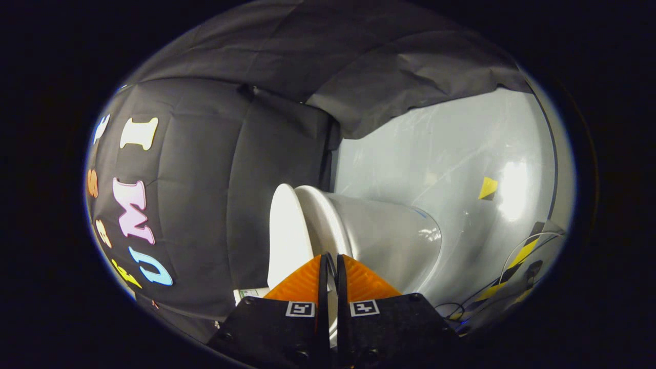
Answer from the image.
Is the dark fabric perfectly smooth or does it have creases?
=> The dark fabric has visible creases and folds.
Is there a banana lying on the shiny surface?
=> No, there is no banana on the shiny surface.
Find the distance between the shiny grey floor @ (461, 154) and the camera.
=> Approximately 0.348 m
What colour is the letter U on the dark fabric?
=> The letter U is light blue.
